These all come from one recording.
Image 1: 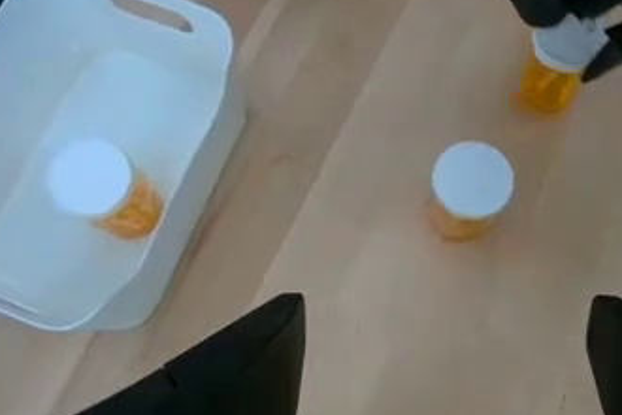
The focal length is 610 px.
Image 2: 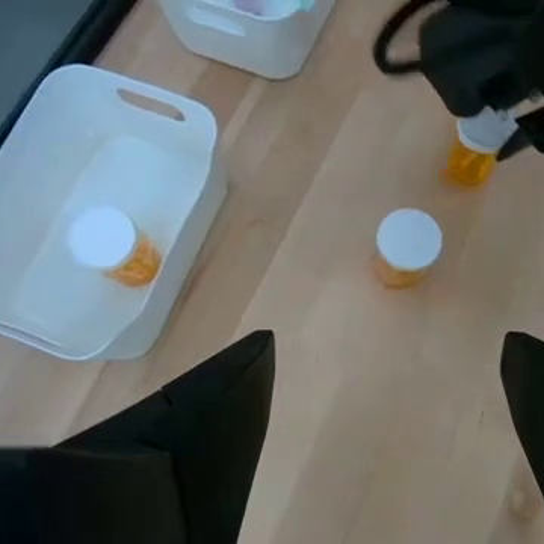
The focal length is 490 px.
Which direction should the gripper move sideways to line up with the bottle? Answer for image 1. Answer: right
